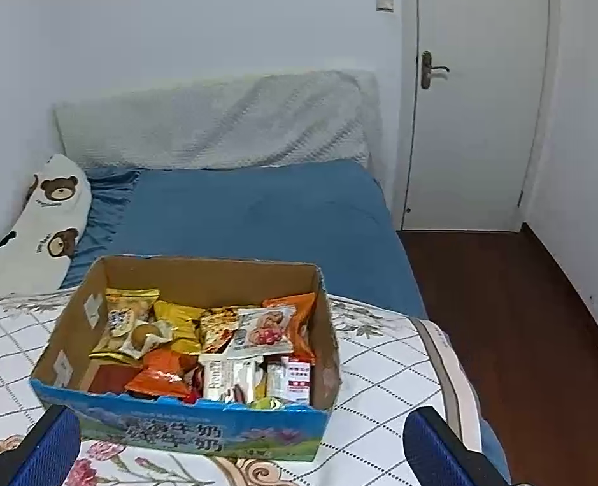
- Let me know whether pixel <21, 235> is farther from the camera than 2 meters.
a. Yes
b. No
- b
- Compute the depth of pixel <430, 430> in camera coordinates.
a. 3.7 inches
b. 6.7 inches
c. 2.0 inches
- a
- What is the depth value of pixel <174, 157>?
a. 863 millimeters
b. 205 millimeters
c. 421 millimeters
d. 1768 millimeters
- d
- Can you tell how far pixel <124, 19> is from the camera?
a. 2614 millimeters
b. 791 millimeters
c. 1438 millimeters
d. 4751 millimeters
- c
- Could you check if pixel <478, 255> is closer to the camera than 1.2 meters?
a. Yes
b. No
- b
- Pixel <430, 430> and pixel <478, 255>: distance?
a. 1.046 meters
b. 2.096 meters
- b
